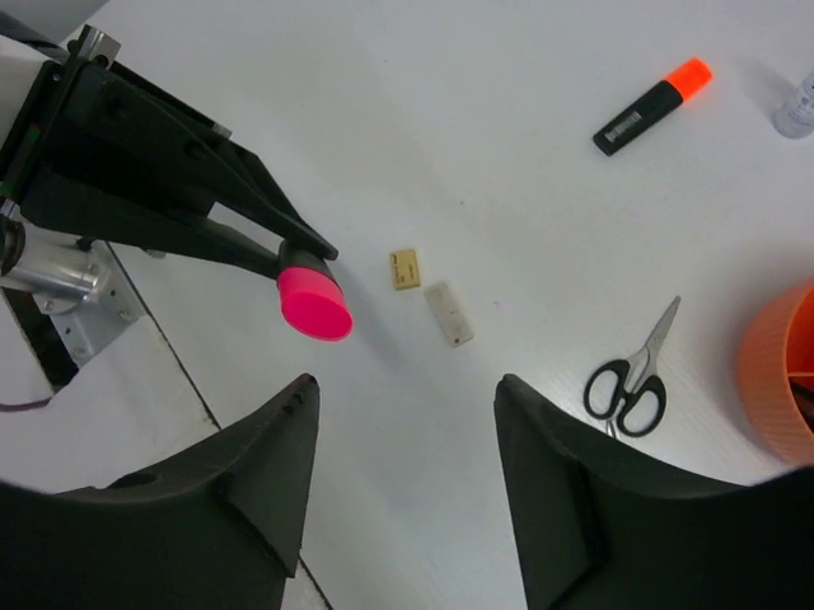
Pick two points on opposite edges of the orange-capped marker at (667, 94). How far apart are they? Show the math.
Real span ~ 10.7 cm
Edge pixels: (599, 146), (706, 66)
Span in the image = sqrt((706 - 599)**2 + (146 - 66)**2) = 134 px
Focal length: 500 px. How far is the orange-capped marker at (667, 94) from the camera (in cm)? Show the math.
Distance from the camera = focal length * real span / span in the image = 500 * 10.7 / 134 = 39.9 cm
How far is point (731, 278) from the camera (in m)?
0.389
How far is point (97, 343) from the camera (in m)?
0.486
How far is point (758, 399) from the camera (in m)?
0.319
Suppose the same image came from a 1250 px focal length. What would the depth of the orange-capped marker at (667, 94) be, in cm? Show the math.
Distance from the camera = focal length * real span / span in the image = 1250 * 10.7 / 134 = 99.8 cm
